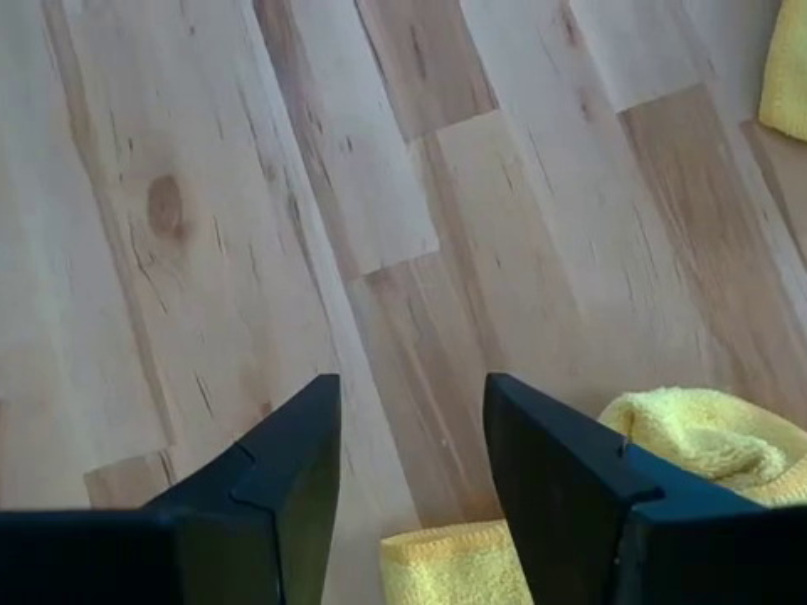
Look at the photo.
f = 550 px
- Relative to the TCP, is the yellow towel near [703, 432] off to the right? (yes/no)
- Yes.
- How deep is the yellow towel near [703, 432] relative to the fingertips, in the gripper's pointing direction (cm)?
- 6.2 cm.
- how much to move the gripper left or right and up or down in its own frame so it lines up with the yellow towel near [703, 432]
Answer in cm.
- 10.4 cm right; 5.1 cm down.
